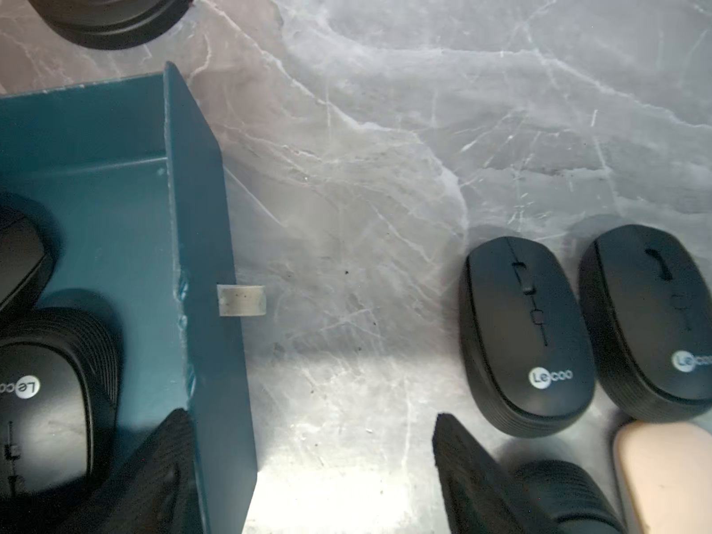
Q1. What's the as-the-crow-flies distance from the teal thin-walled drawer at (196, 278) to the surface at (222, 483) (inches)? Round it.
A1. 3

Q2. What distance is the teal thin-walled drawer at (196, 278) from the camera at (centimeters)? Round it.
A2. 11

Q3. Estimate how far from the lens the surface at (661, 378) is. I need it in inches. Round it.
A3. 6

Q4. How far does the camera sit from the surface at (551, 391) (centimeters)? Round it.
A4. 15

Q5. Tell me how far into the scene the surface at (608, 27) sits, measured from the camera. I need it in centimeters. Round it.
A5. 22

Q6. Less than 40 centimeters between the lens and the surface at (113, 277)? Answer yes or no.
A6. Yes.

